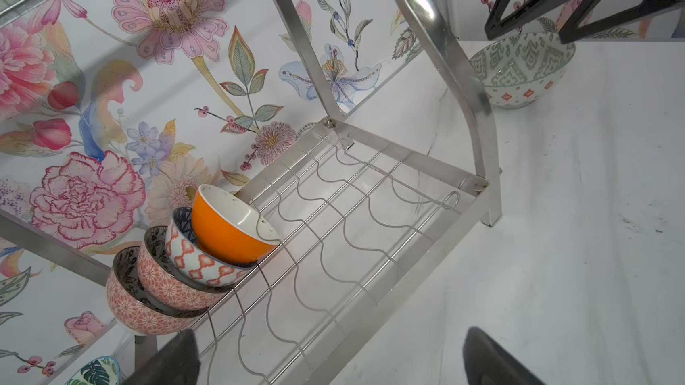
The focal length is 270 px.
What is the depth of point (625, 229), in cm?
23.2
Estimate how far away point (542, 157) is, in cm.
30.8
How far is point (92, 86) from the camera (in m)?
0.379
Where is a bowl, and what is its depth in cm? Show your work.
Location: (237, 236)
Edge pixels: (192, 207), (268, 253)
Apparent size = √((268 − 192)² + (253 − 207)²) = 89 px
Physical size ≈ 9.4 cm
Depth = focal length × physical size / apparent size = 270 × 9.4 / 89 = 28.5 cm
